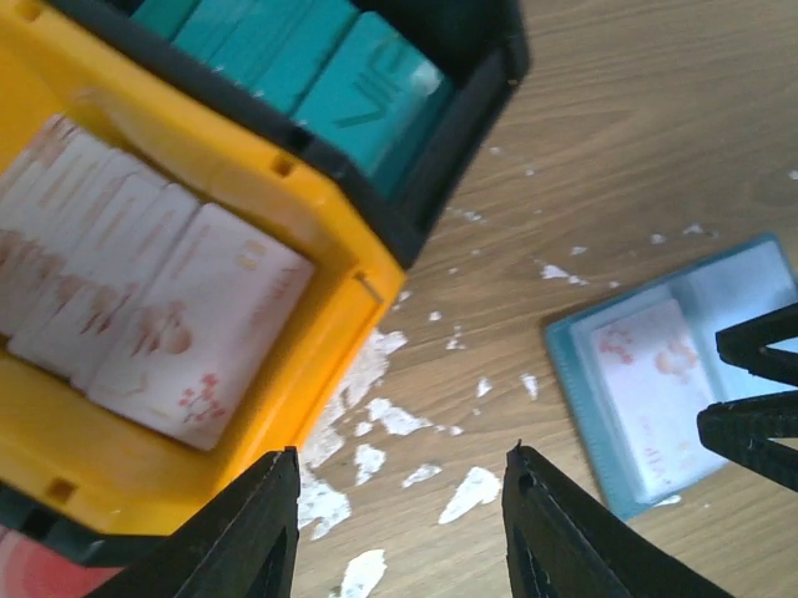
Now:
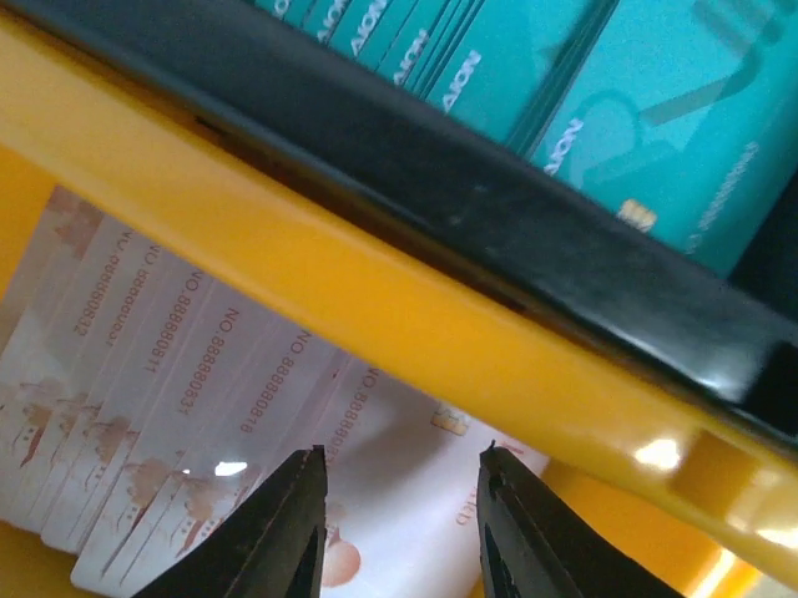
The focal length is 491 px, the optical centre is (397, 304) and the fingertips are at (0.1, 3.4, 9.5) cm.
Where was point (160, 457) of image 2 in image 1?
[79, 273]
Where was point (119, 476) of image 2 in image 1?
[50, 283]
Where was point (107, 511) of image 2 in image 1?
[39, 305]
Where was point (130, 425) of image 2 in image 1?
[62, 257]
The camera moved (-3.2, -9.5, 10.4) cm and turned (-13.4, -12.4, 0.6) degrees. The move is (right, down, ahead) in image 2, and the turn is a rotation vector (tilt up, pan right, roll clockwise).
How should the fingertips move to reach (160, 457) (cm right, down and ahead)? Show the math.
Same point in image 1: (79, 273)
Lens distortion: small
With the camera's turn undone = (79, 273) rotated by (13.4, 12.4, -0.6) degrees = (203, 166)
Disparity in y = 166 - 457 = -291 px
Pixels from centre = 166 - 304 = -138 px
Depth = (focal length · move down - pixels from centre · move ahead) / disparity = (491 · (-9.5) - (-138) · 10.4) / (-291) = (-4664.5 - (-1435.2)) / (-291) = -3229.3 / (-291) = 11.1 cm
Right of the camera = (x - centre x) · depth / focal length = (160 - 397) · 11.1 / 491 = -5.4 cm
Down from the camera = (y - centre y) · depth / focal length = (457 - 304) · 11.1 / 491 = 3.5 cm
Offset = (right, down, depth) - fingertips = (-5.4, 3.5, 11.1) - (0.1, 3.4, 9.5) = (-5.5, 0.1, 1.6) cm
Between the fingers? no
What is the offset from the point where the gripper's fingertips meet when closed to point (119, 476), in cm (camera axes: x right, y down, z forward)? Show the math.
Same point in image 1: (50, 283)
Lens distortion: small
With the camera's turn undone = (50, 283) rotated by (13.4, 12.4, -0.6) degrees = (181, 177)
Disparity in y = 177 - 476 = -299 px
Pixels from centre = 177 - 304 = -127 px
Depth = (focal length · move down - pixels from centre · move ahead) / disparity = (491 · (-9.5) - (-127) · 10.4) / (-299) = (-4664.5 - (-1320.8)) / (-299) = -3343.7 / (-299) = 11.2 cm
Right of the camera = (x - centre x) · depth / focal length = (119 - 397) · 11.2 / 491 = -6.3 cm
Down from the camera = (y - centre y) · depth / focal length = (476 - 304) · 11.2 / 491 = 3.9 cm
Offset = (right, down, depth) - fingertips = (-6.3, 3.9, 11.2) - (0.1, 3.4, 9.5) = (-6.4, 0.5, 1.7) cm
Between the fingers? no
